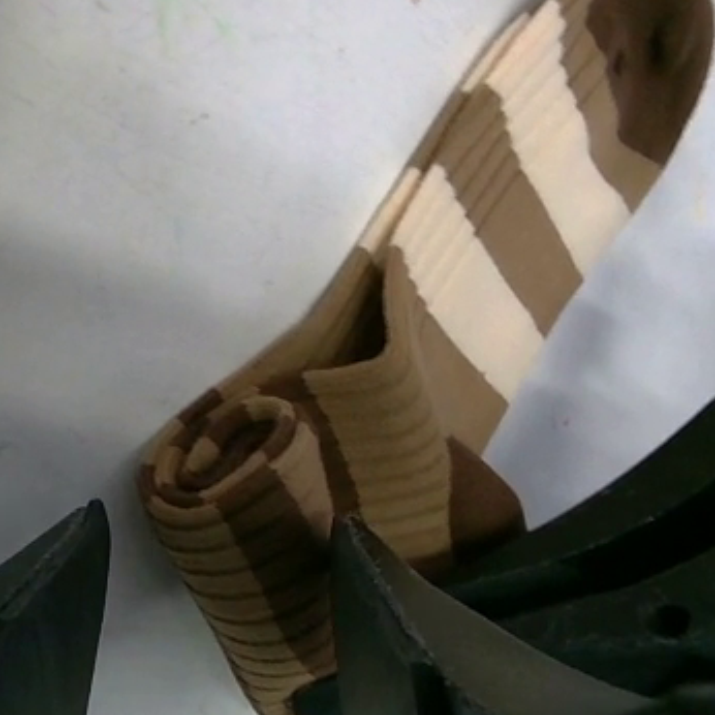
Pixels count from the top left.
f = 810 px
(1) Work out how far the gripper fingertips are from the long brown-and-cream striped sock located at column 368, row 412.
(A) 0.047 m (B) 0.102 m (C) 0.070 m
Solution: A
